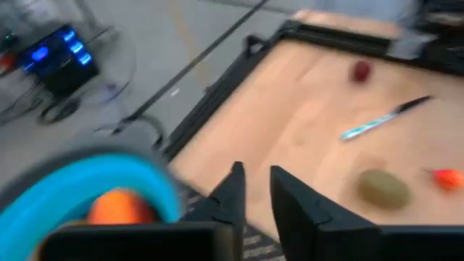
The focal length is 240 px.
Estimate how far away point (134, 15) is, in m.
2.896
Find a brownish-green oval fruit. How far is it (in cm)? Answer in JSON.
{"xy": [382, 189], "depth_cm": 33.6}
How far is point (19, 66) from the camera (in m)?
1.801
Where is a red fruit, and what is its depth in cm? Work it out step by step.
Pixel: (363, 66)
Opposite edges: (359, 82), (364, 61)
Span in the image = sqrt((364 - 359)^2 + (82 - 61)^2) = 22 px
True span ≈ 4.6 cm
Distance = focal length * true span / span in the image = 240 * 4.6 / 22 = 50.2 cm
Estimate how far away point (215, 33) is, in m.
2.380
